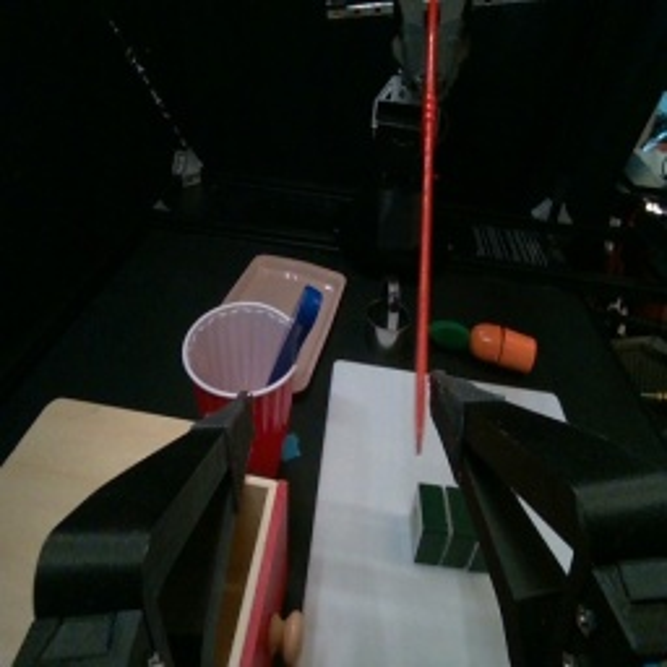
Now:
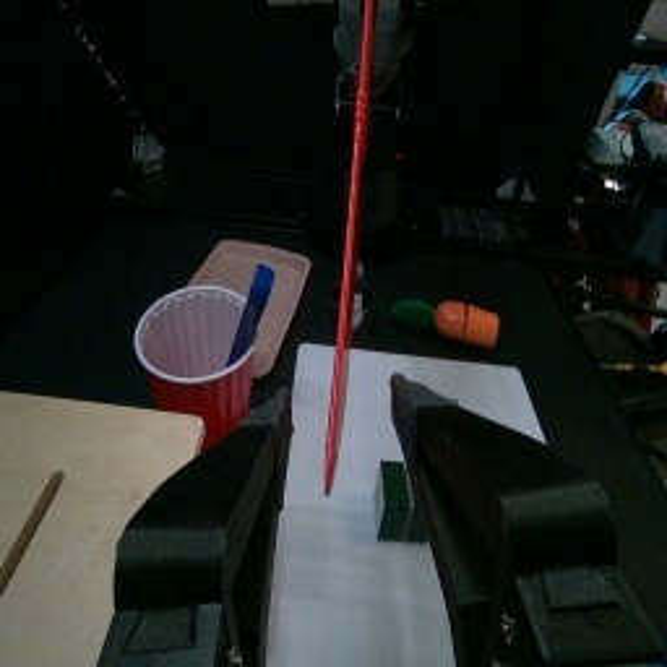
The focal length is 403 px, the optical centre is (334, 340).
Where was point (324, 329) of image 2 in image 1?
[359, 347]
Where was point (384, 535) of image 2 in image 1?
[420, 558]
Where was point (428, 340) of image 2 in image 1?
[463, 361]
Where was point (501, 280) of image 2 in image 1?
[537, 303]
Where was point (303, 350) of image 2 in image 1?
[338, 367]
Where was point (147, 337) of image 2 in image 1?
[193, 350]
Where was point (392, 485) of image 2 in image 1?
[430, 509]
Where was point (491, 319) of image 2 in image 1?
[527, 342]
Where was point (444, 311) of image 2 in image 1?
[480, 333]
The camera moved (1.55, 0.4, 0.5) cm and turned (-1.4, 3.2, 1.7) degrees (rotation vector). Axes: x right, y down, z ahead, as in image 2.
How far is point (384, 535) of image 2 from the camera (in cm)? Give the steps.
Match in image 1: (420, 558)
Lens distortion: small, but non-square pixels can throw off triangulation
Estimated depth ~ 33.0 cm
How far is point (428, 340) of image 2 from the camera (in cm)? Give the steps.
Match in image 1: (463, 361)
Lens distortion: small
Corrected for the turn = (463, 361) rotated by (1.4, -3.2, -1.7) degrees = (439, 347)
Disparity in x = 439 - 428 = 11 px
Pixels from centre = 439 - 334 = 105 px
Depth = (focal length * move right - pixels from centre * move ahead) / disparity = (403 * 1.55 - 105 * 0.5) / 11 = (624.65 - 52.5) / 11 = 572.15 / 11 = 52.0 cm
